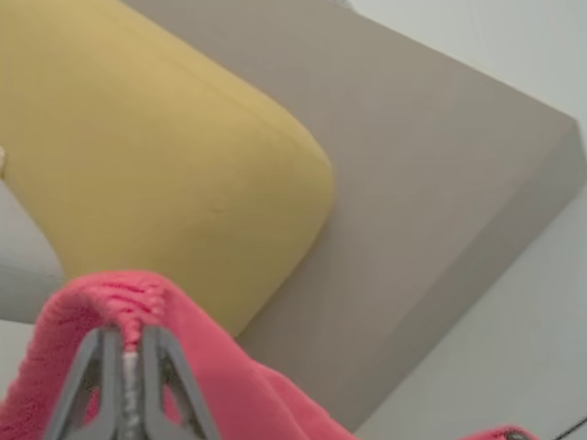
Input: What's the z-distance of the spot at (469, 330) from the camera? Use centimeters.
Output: 121.9
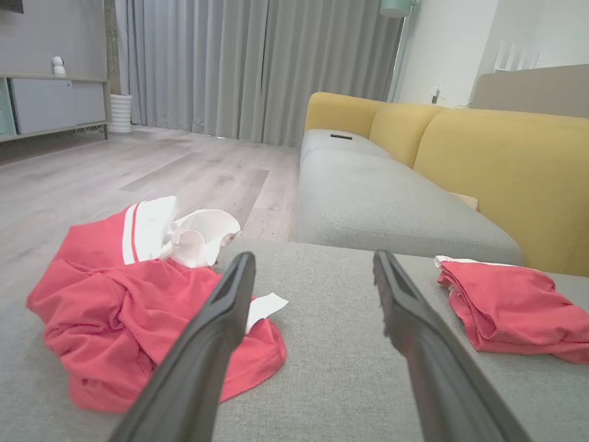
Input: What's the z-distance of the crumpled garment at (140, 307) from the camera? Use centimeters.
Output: 24.0
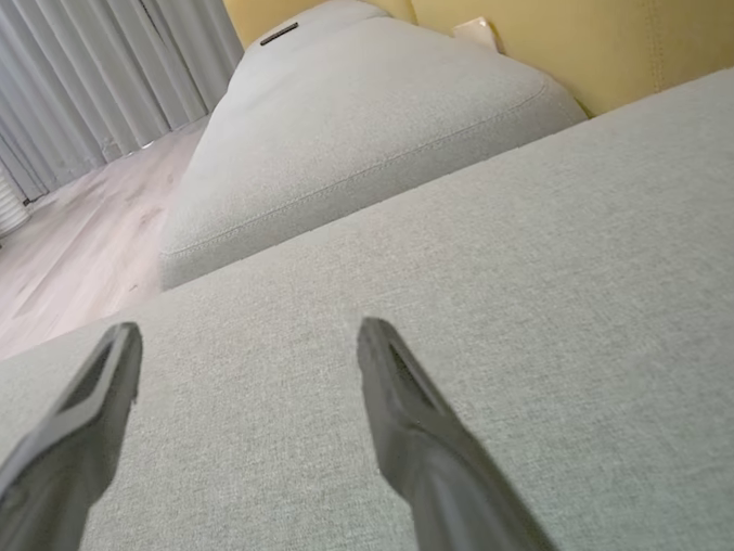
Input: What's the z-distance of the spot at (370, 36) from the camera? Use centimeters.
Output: 120.7
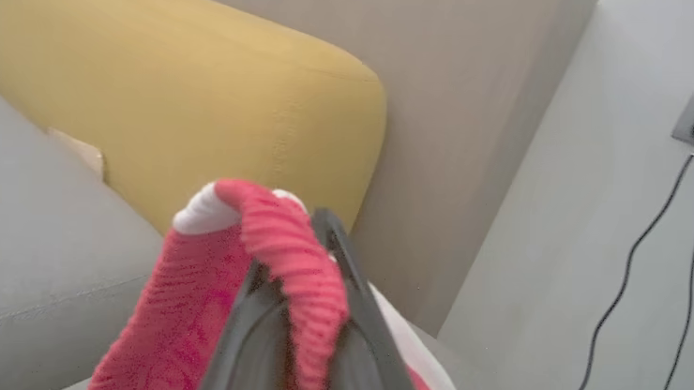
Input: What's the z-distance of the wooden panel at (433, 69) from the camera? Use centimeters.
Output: 80.6
